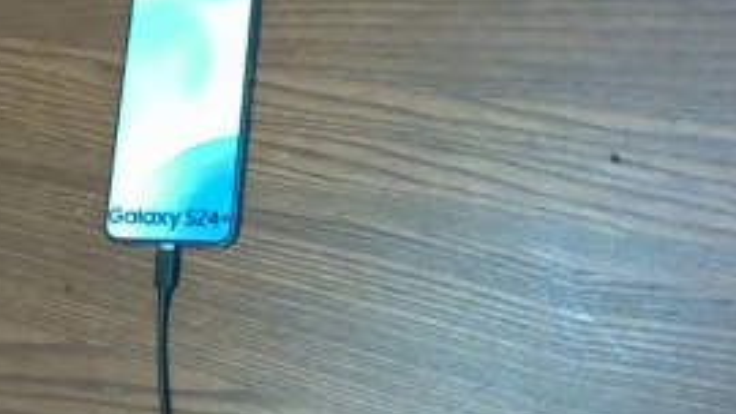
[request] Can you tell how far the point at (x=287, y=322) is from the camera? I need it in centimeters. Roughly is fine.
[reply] about 44 cm
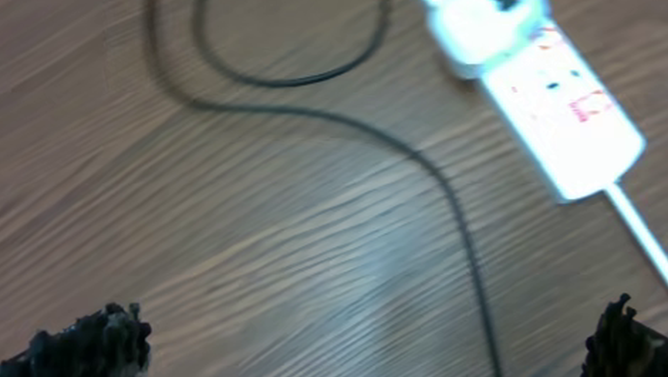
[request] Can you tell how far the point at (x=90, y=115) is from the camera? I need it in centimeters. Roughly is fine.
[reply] about 39 cm
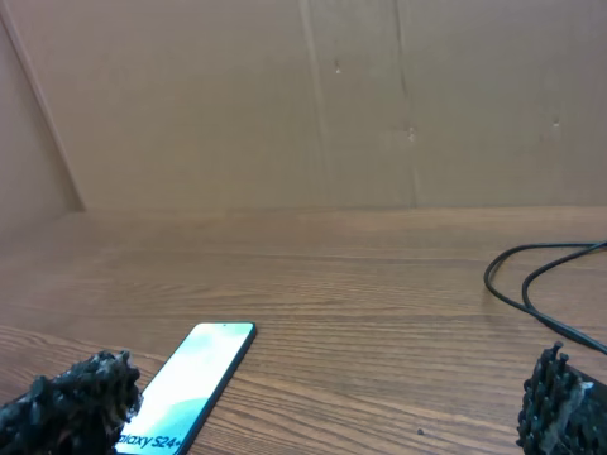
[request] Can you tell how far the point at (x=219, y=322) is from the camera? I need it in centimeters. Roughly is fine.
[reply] about 47 cm
